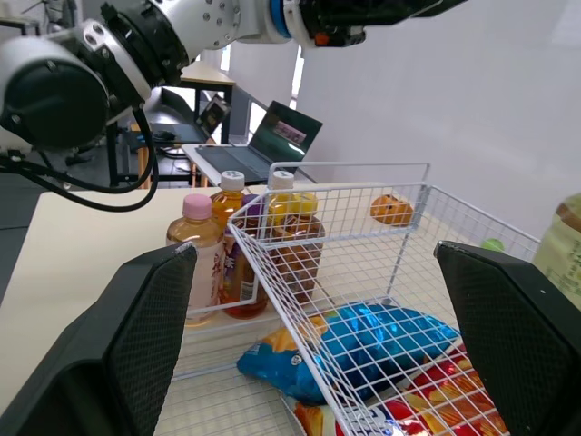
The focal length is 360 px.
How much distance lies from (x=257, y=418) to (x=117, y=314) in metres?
0.322

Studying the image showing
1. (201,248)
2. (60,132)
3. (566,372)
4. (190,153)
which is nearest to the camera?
(566,372)

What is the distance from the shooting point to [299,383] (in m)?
0.314

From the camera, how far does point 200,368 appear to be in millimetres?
376

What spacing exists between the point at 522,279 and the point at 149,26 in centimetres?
28.5

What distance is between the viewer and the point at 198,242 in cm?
38.1

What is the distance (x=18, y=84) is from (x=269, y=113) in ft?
3.803

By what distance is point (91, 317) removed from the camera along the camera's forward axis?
6.2 cm

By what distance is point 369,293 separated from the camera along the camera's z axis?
50.4cm

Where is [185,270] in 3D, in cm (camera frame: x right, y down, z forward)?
(-2.7, 1.3, 9.2)

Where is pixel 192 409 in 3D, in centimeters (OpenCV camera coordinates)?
(-9.4, 17.9, 33.6)

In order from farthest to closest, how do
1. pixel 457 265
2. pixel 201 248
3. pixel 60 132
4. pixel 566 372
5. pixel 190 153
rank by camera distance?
pixel 190 153
pixel 201 248
pixel 60 132
pixel 457 265
pixel 566 372

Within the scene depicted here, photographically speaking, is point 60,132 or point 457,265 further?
point 60,132

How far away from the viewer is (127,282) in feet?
0.228

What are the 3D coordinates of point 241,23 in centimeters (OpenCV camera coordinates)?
(-4.2, -16.5, 29.4)

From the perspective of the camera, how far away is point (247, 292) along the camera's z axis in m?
0.438

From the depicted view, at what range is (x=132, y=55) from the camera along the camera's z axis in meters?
0.259

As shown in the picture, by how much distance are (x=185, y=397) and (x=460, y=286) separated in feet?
1.093

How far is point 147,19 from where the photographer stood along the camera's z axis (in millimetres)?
256

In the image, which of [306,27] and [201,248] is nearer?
[306,27]

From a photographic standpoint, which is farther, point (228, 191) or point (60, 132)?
point (228, 191)

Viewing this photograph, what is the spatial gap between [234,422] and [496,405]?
0.307 m
